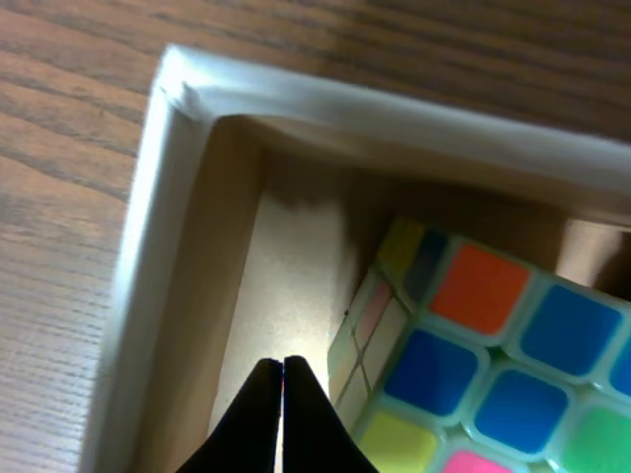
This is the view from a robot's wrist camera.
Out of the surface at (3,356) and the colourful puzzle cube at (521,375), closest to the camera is the colourful puzzle cube at (521,375).
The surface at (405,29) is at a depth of 0.135m.
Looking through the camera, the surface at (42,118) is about 0.136m away.
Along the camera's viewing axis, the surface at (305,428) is 0.066m out.
